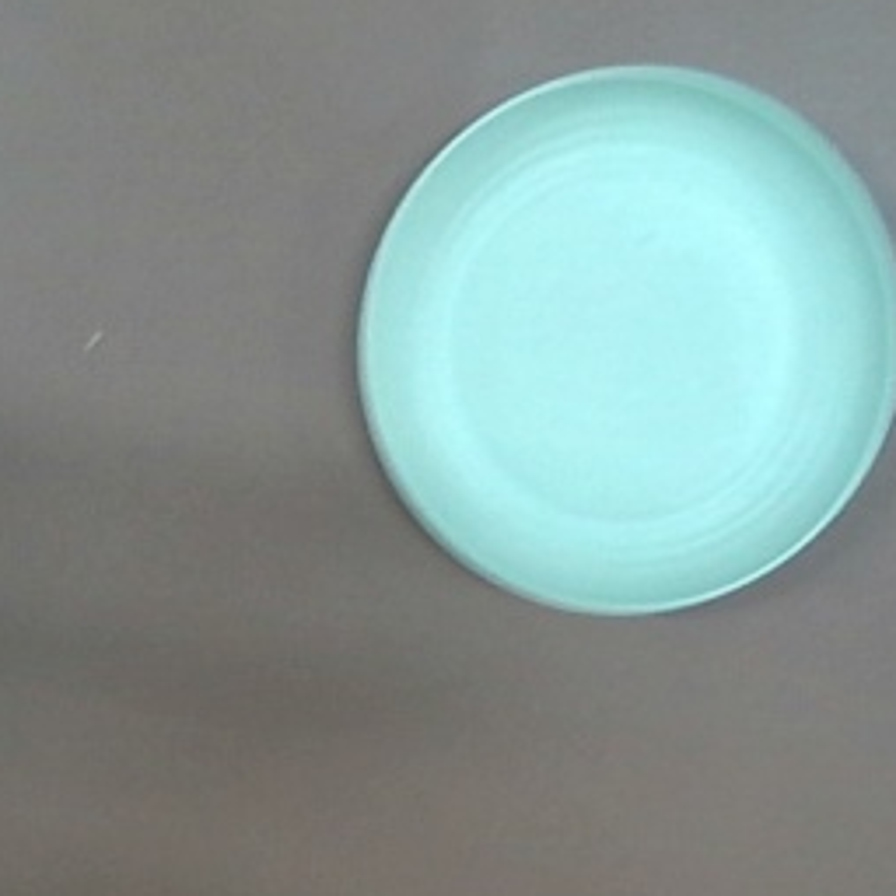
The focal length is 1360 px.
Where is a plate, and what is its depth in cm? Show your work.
Position in the image: (631, 351)
Opposite edges: (383, 464), (878, 217)
Size in pixels = √((878 − 383)² + (464 − 217)²) = 553 px
Real size ≈ 23.1 cm
Distance = focal length × real size / size in pixels = 1360 × 23.1 / 553 = 56.8 cm
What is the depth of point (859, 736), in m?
0.616
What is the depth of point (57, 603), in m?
0.631
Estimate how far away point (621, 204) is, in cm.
57.6
